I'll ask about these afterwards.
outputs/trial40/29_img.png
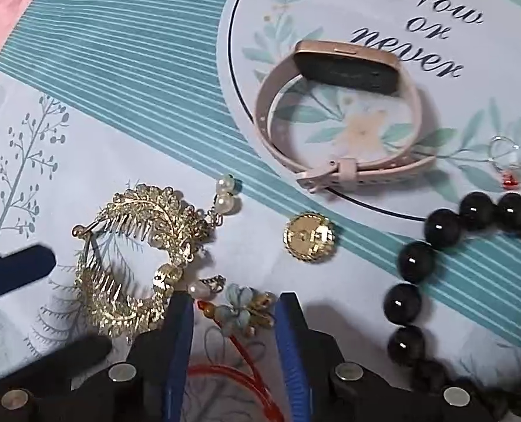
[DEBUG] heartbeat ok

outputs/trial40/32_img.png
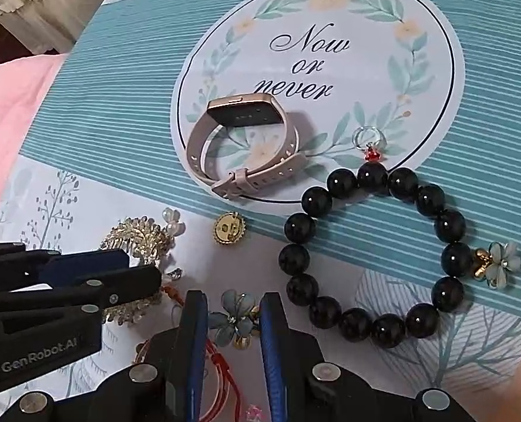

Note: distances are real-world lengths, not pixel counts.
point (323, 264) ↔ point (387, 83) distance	0.110 m
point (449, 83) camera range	0.174 m
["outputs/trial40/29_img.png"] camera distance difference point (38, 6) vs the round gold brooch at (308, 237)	0.110 m
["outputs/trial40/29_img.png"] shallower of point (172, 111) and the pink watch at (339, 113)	the pink watch at (339, 113)
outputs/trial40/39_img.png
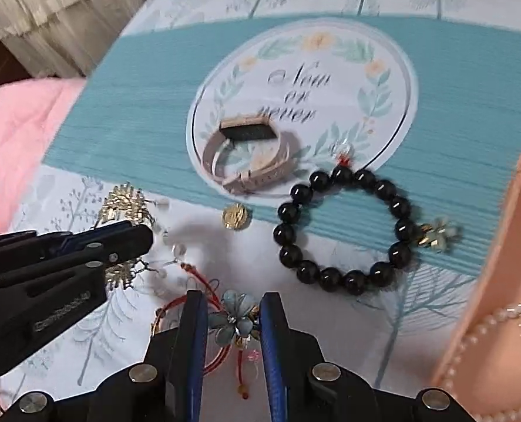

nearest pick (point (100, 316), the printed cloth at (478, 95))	the printed cloth at (478, 95)
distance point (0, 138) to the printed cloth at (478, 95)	1.089 m
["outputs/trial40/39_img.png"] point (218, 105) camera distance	0.321 m
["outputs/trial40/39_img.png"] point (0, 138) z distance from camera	0.818 m
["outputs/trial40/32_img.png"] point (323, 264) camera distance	0.174 m
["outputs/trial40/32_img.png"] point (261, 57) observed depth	0.237 m
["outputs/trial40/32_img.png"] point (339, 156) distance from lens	0.189 m
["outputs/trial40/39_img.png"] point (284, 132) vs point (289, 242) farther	point (284, 132)
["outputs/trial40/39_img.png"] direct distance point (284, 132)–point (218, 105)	0.080 m
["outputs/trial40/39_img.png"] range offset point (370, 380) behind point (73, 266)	0.033 m
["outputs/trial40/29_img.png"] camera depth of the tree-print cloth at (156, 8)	0.193 m
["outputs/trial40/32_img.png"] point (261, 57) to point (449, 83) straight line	0.128 m
